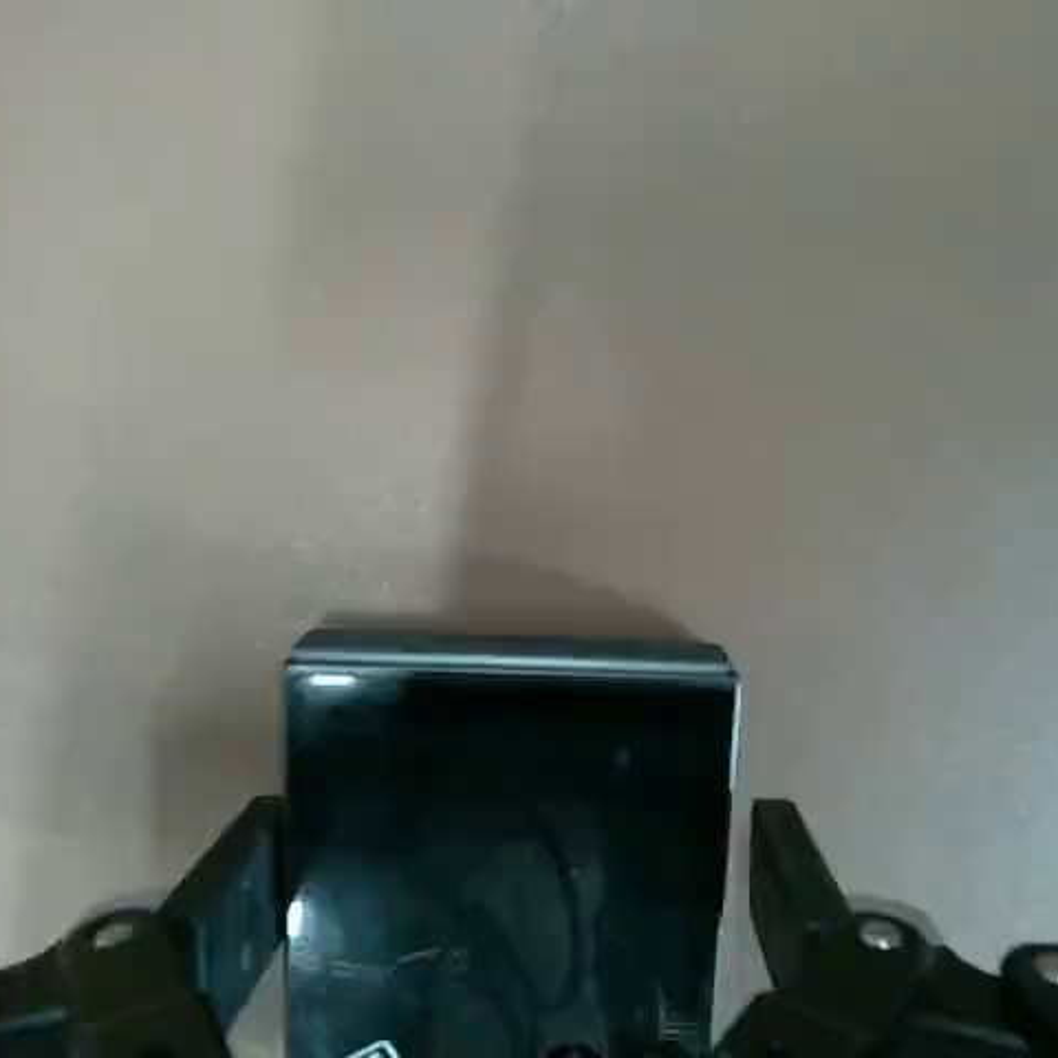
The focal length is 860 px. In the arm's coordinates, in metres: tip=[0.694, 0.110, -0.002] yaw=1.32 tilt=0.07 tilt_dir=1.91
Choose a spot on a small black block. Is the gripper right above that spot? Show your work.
Small black block: at (505, 851)
Where the gripper would land: (531, 818)
Gap right in the image ≈ -0.004 m
Gap up in the image ≈ 0.003 m
Image right, in the arm's axes = (cos(yaw), sin(yaw)) = (cos(1.32), sin(1.32)) = (0.248, 0.969)
Image up, in the arm's axes = (-sin(yaw), cos(yaw)) = (-0.969, 0.248)
Move = gap right × image right + gap up × image up = -0.004 × (0.248, 0.969) + 0.003 × (-0.969, 0.248) = (-0.004, -0.003) m
Goal = tip + move = (0.694, 0.110) + (-0.004, -0.003) = (0.690, 0.107) m
Length of the move = √((-0.004)² + (-0.003)²) = 0.005 m
Lined up (within 0.02 m)? 0.005 < 0.02, so yes
